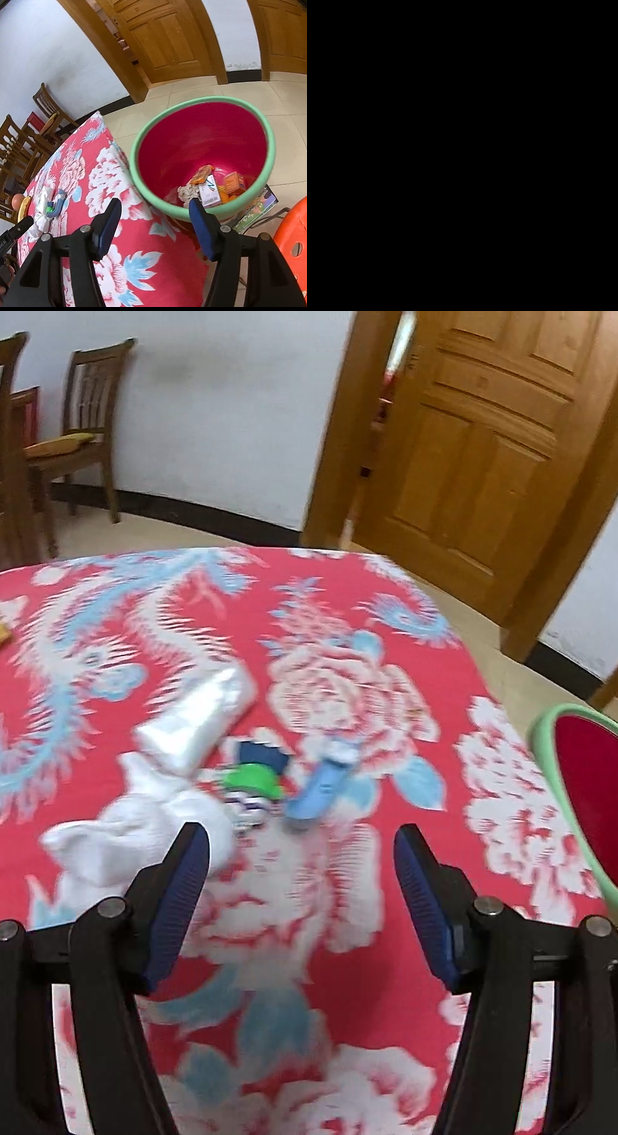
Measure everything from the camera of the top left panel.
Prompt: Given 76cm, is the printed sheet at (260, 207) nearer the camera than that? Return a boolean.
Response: true

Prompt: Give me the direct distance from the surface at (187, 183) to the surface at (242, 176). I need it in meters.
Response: 0.167

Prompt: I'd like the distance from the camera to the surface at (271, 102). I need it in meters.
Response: 0.785

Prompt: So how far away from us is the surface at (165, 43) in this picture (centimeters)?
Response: 115.2

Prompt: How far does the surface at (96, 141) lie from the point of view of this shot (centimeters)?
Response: 33.5

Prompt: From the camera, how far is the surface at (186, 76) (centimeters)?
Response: 141.5

